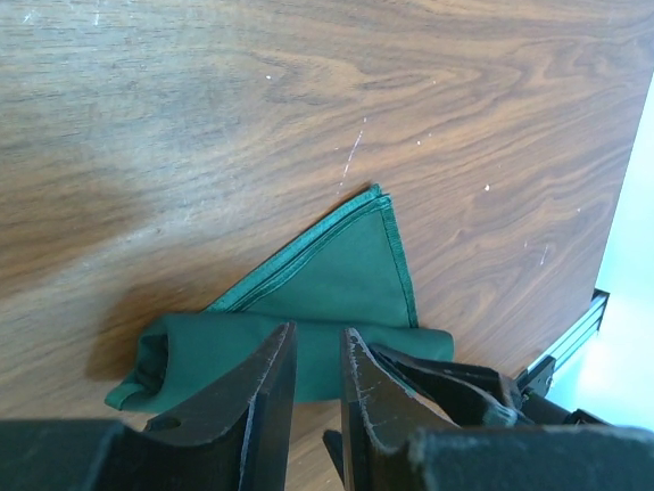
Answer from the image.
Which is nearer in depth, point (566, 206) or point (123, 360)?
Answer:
point (123, 360)
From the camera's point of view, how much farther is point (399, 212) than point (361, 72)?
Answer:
2.3 in
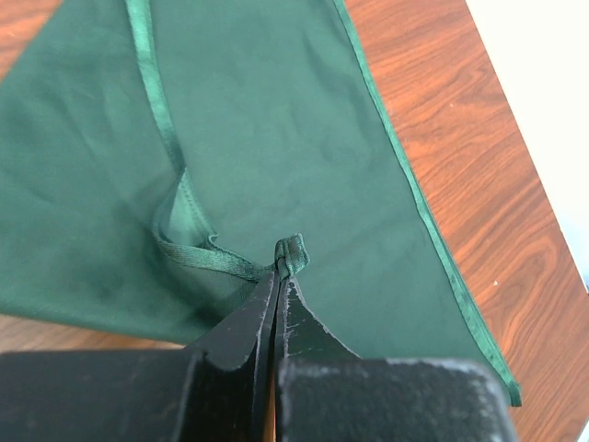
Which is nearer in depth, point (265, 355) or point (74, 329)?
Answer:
point (265, 355)
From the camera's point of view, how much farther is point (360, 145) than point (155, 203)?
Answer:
3.3 in
